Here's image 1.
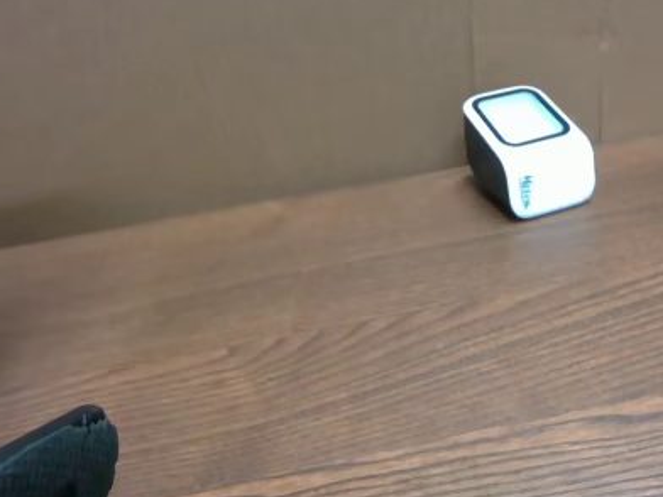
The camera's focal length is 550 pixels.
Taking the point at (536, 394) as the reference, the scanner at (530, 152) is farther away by 15.7 centimeters.
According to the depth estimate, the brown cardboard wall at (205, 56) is 57.7 centimeters from the camera.
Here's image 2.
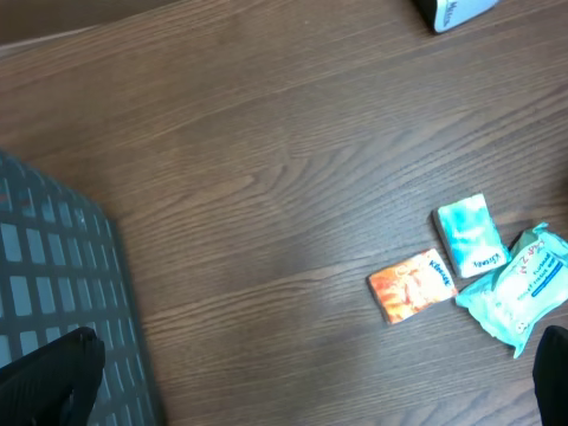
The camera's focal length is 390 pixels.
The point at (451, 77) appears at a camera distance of 42.8 centimeters.
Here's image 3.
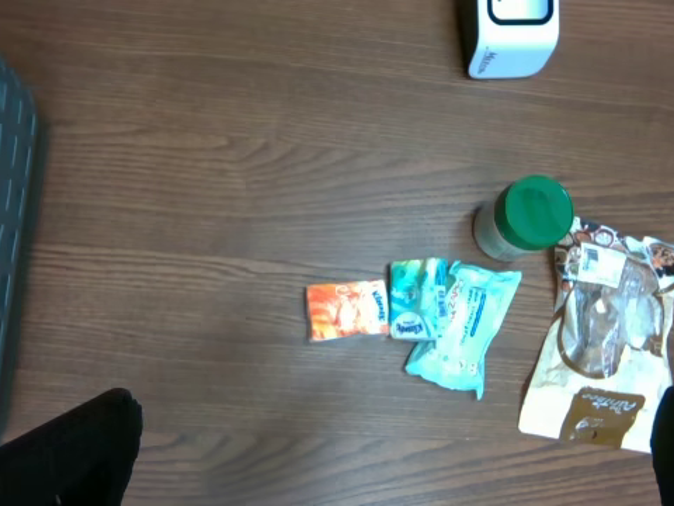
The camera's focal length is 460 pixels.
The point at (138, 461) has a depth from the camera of 9.5 centimeters.
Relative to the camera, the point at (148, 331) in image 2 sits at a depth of 43.3 centimeters.
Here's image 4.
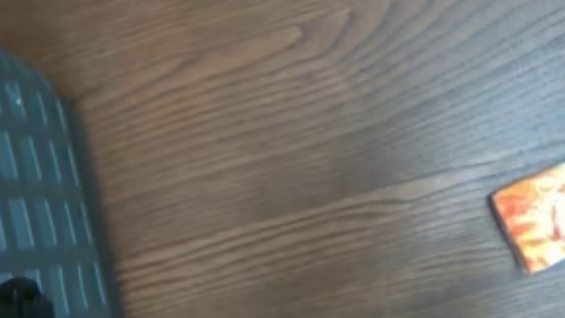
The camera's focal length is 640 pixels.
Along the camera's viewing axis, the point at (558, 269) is 38.6 centimeters out.
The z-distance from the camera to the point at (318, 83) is 43.4 centimeters.
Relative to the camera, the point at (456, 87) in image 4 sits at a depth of 40.9 centimeters.
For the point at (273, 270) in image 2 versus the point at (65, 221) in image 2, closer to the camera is the point at (65, 221) in image 2.
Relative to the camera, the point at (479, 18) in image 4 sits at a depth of 40.7 centimeters.
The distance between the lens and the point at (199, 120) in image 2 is 46.8 centimeters.
